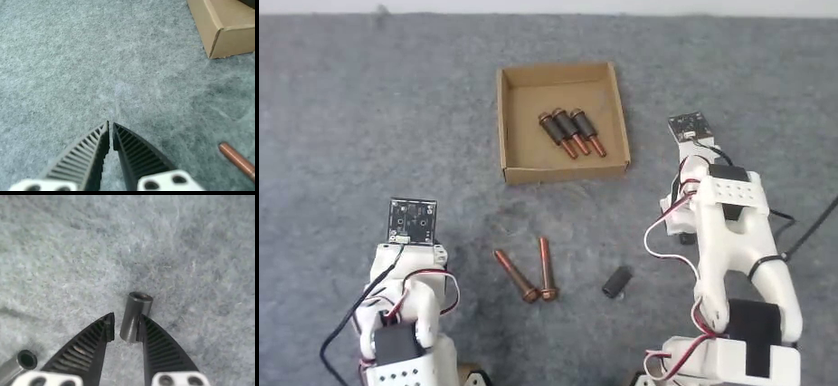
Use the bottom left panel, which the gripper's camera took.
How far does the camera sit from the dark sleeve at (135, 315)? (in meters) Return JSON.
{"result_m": 0.123}
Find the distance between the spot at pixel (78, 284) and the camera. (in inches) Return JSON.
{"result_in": 5.2}
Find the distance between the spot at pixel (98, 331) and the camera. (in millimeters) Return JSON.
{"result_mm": 107}
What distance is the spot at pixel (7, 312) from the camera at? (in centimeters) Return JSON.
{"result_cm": 13.7}
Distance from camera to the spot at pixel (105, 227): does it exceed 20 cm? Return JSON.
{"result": false}
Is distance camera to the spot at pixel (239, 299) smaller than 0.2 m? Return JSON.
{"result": true}
